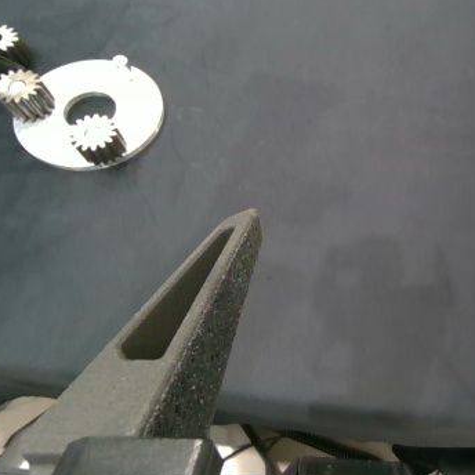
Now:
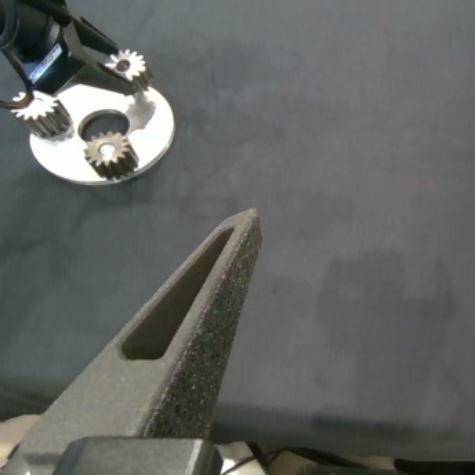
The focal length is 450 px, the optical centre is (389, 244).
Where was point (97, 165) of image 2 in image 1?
[83, 149]
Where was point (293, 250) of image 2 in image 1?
[287, 237]
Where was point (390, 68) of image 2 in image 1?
[386, 48]
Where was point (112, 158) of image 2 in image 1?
[99, 142]
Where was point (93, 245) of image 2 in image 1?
[81, 232]
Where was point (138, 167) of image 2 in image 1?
[127, 152]
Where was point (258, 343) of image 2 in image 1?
[253, 331]
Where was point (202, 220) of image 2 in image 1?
[193, 206]
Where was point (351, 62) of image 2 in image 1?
[346, 43]
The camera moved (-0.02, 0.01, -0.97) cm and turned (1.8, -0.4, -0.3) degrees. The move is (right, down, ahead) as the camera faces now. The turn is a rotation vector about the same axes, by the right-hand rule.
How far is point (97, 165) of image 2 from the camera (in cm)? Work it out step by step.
Same point in image 1: (83, 149)
Lens distortion: small
With the camera's turn undone = (83, 149) rotated by (-1.8, 0.4, 0.3) degrees = (90, 163)
Parallax in x = 90 - 97 = -7 px, too small to triangulate
Estimated depth ~ 42.3 cm
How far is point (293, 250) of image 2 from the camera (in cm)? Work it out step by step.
Same point in image 1: (287, 237)
Lens distortion: small
With the camera's turn undone = (287, 237) rotated by (-1.8, 0.4, 0.3) degrees = (290, 251)
Parallax in x = 290 - 293 = -3 px, too small to triangulate
Estimated depth ~ 44.3 cm
